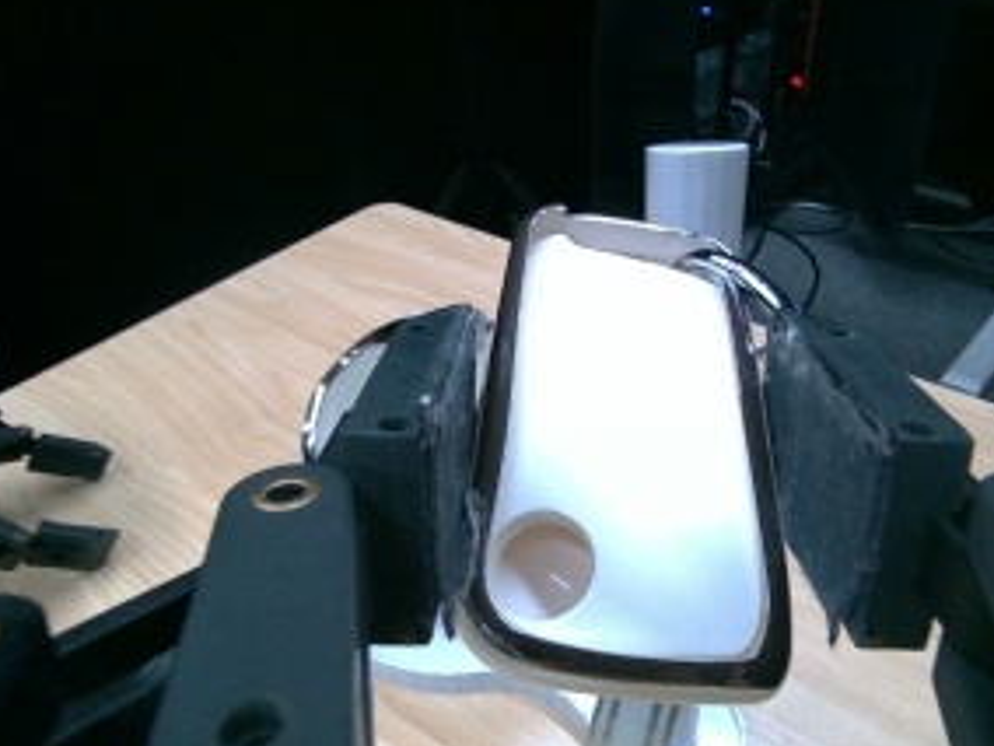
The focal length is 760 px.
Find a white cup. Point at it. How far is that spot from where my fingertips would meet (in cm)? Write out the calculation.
Where the fingertips would meet: pixel (618, 387), depth ≈ 11.2 cm
White cup: pixel (698, 169), depth ≈ 14.7 cm
Ahead = object depth − fingertip depth = 14.7 − 11.2 = 3.5 cm
Right of the fingertips ≈ 1.8 cm
Down from the fingertips ≈ -4.0 cm
Straight-line distance = √(ahead² + right² + down²) = √(3.5² + 1.8² + (-4.0)²) = 5.6 cm
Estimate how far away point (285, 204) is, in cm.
126.1
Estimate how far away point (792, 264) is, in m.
1.85
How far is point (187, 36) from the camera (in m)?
1.04
